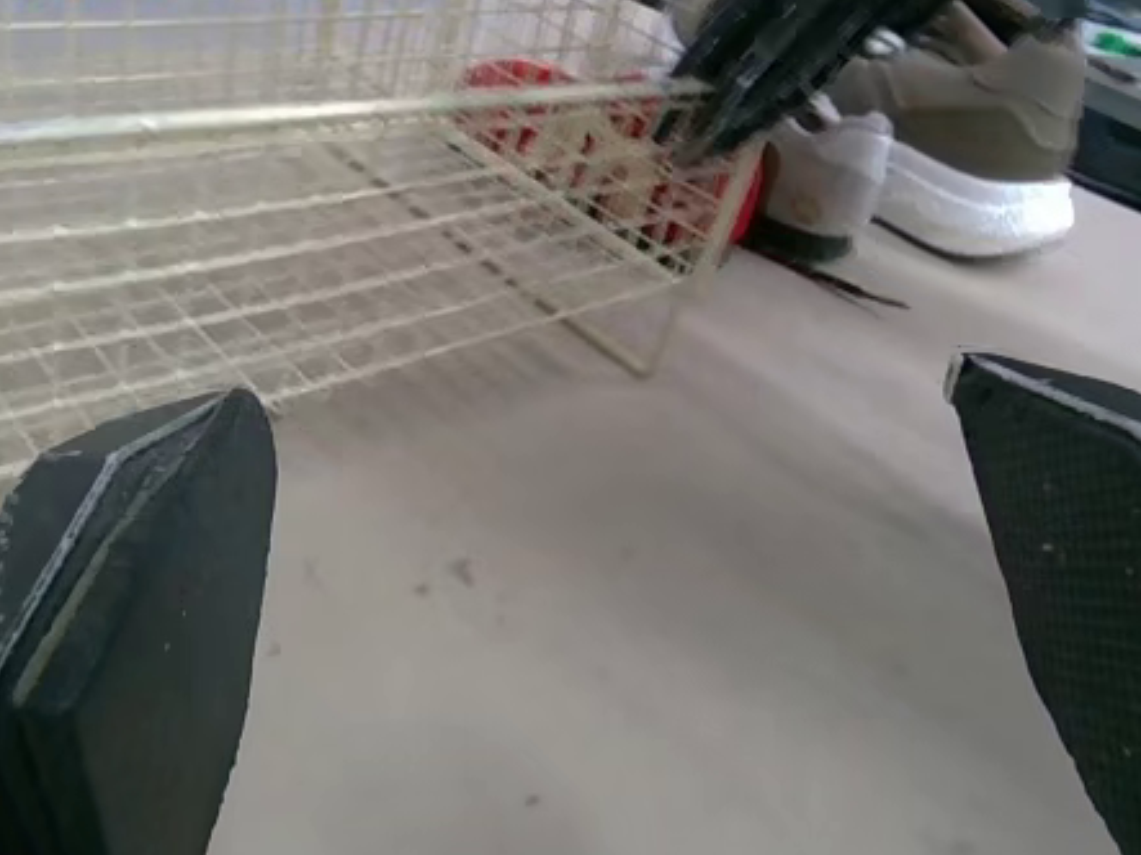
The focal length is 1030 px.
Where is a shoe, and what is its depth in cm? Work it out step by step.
Pixel: (980, 186)
Edge pixels: (956, 66), (973, 256)
Apparent size = √((973 - 956)² + (256 - 66)²) = 191 px
True size ≈ 9.2 cm
Distance from the camera = focal length × true size / apparent size = 1030 × 9.2 / 191 = 49.6 cm
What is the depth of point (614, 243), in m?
0.358
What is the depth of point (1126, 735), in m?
0.073
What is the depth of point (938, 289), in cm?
46.7
